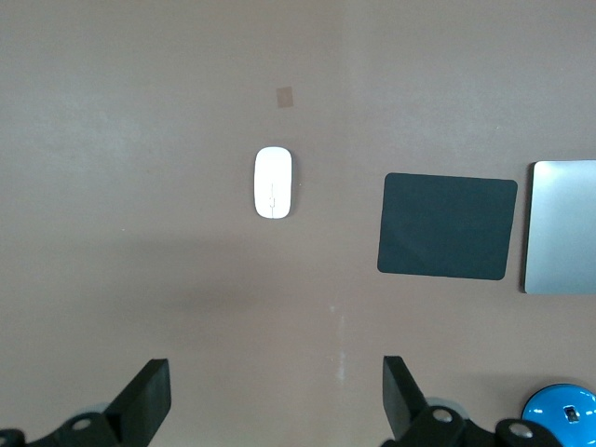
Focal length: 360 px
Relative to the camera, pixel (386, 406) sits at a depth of 14 cm.
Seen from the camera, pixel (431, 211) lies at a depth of 57 cm.
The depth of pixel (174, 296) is 62 cm.
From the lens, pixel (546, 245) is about 56 cm away.
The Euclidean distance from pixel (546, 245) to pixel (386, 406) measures 55 cm.
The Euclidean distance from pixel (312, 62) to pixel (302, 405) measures 57 cm.
